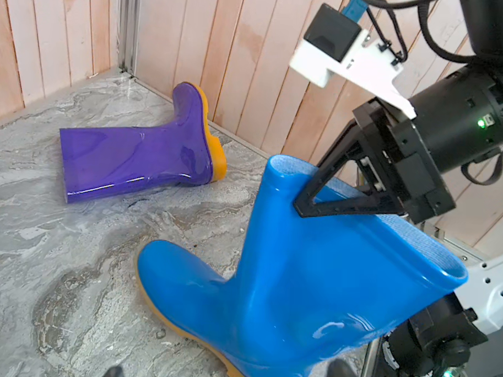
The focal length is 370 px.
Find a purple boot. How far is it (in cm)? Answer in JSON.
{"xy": [117, 160], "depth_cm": 61.4}
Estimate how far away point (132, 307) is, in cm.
49.2
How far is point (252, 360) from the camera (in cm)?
37.9
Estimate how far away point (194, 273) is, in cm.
46.5
